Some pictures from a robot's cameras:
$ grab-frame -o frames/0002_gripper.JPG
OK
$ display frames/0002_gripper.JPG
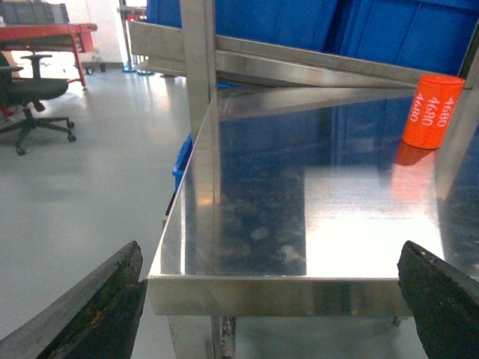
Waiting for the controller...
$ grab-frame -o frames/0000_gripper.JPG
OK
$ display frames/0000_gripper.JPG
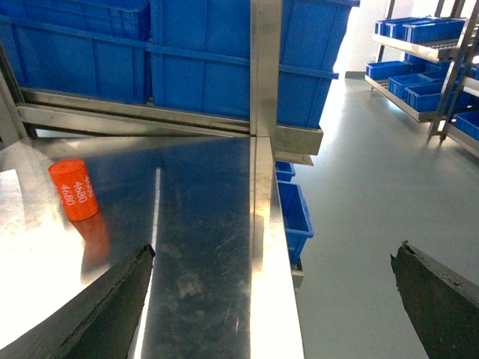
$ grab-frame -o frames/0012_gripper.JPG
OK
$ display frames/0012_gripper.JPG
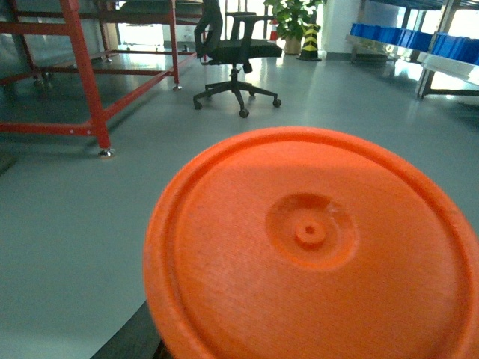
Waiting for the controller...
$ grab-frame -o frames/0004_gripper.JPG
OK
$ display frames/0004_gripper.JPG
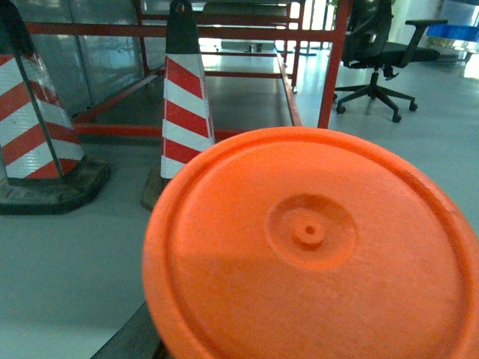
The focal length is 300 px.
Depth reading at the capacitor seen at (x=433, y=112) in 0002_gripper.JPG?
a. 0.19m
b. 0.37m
b. 0.37m
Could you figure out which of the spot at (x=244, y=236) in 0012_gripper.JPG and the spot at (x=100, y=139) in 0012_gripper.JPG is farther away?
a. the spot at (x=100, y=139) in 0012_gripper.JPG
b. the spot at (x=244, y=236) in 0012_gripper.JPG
a. the spot at (x=100, y=139) in 0012_gripper.JPG
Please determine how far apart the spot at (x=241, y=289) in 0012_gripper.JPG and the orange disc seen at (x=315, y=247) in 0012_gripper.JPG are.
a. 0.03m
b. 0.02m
b. 0.02m
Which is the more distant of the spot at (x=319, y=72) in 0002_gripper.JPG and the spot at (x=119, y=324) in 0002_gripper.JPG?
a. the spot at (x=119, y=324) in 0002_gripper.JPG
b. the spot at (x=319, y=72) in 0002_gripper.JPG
b. the spot at (x=319, y=72) in 0002_gripper.JPG
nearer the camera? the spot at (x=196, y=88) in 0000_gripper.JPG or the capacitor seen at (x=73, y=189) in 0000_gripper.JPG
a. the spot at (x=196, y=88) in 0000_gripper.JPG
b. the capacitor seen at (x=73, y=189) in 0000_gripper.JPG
b. the capacitor seen at (x=73, y=189) in 0000_gripper.JPG
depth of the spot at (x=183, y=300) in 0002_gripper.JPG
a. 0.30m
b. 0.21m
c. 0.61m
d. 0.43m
b. 0.21m
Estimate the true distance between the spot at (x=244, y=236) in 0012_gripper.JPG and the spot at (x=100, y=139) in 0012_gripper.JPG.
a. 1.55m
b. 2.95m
a. 1.55m
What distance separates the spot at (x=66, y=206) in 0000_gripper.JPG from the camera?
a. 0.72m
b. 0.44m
b. 0.44m
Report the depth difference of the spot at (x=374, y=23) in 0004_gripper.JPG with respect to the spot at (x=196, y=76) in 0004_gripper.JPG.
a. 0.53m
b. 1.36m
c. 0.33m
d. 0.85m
d. 0.85m
